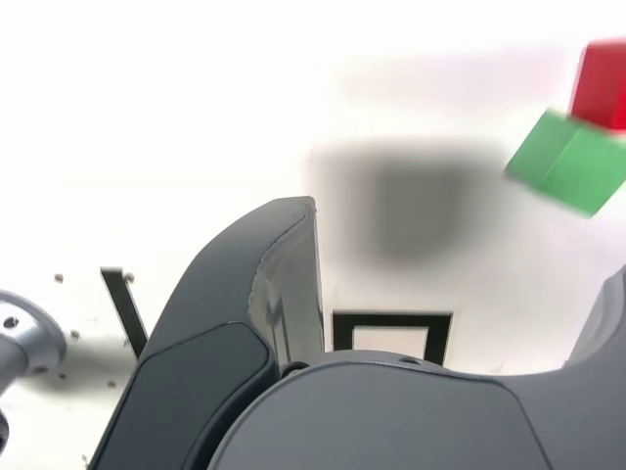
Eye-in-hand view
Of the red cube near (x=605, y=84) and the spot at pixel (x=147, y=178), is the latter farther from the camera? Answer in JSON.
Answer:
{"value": true}
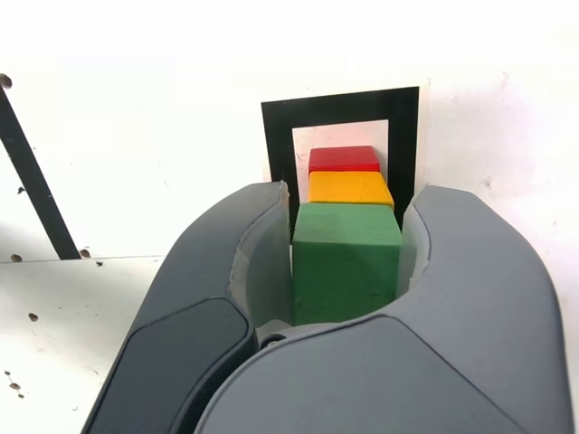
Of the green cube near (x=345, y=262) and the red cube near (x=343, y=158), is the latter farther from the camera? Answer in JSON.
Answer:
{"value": true}
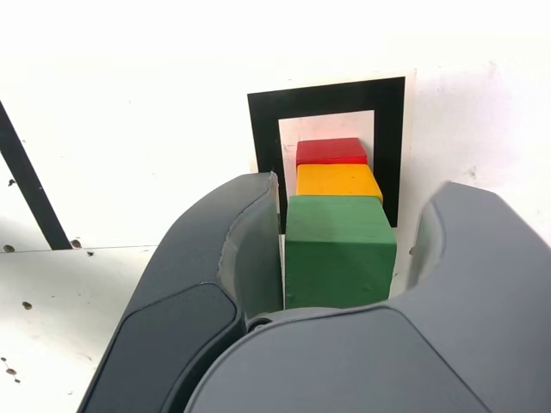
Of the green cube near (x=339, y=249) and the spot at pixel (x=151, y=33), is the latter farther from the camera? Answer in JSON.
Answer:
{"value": true}
